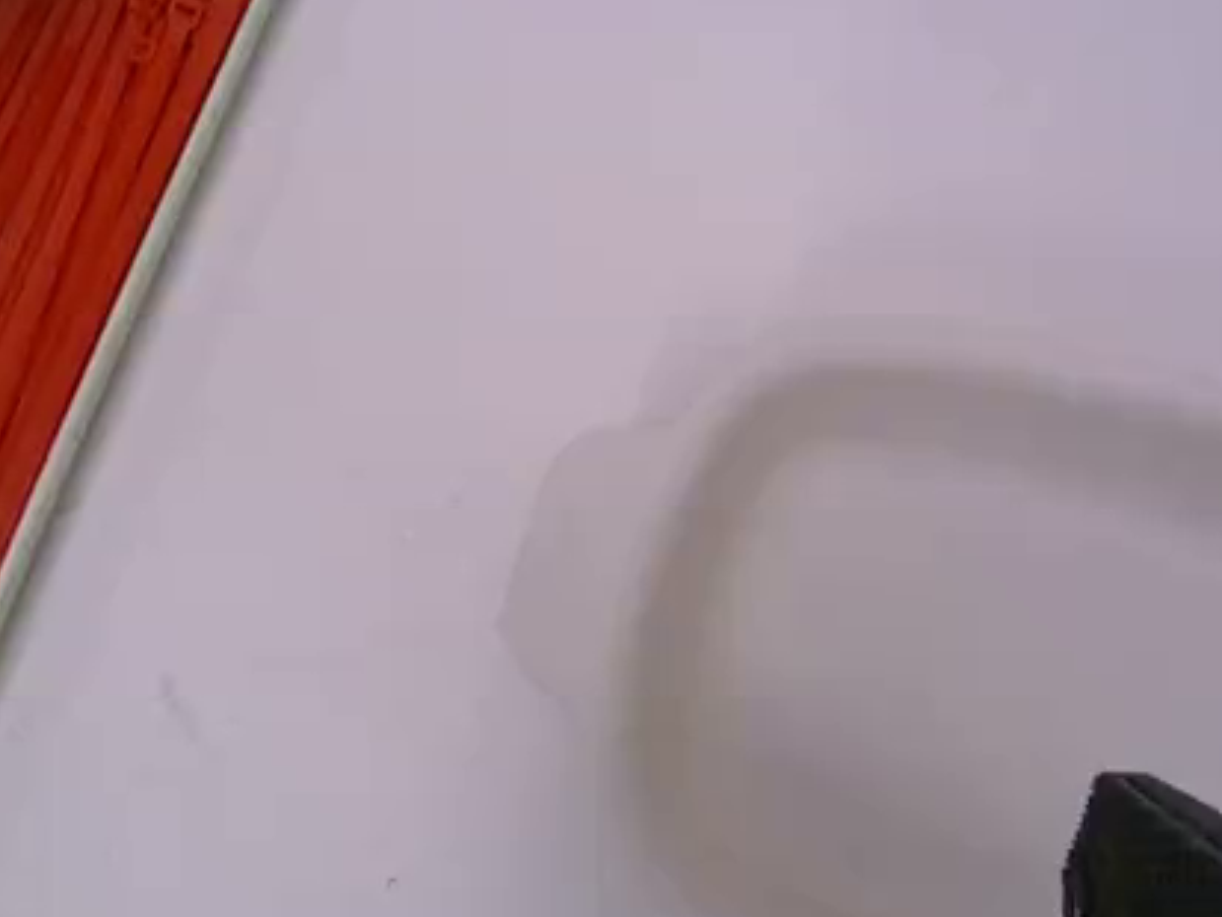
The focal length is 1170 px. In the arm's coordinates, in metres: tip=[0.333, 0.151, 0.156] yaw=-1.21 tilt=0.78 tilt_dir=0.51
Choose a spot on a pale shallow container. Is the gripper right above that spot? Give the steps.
Pale shallow container: at (983, 652)
Spot straight below the gripper: (644, 823)
Offset right in the picture ≈ 0.082 m
Offset up in the picture ≈ 0.038 m
Picture right, in the arm's axes = (cos(yaw), sin(yaw)) = (cos(-1.21), sin(-1.21)) = (0.353, -0.936)
Picture up, in the arm's axes = (-sin(yaw), cos(yaw)) = (0.936, 0.353)
Move = offset right × picture right + offset up × picture up = 0.082 × (0.353, -0.936) + 0.038 × (0.936, 0.353) = (0.065, -0.063) m
New position = tip + move = (0.333, 0.151) + (0.065, -0.063) = (0.398, 0.088) m
Length of the move = √(0.065² + (-0.063)²) = 0.091 m
Lined up (within 0.02 m)? 0.091 ≥ 0.02, so no
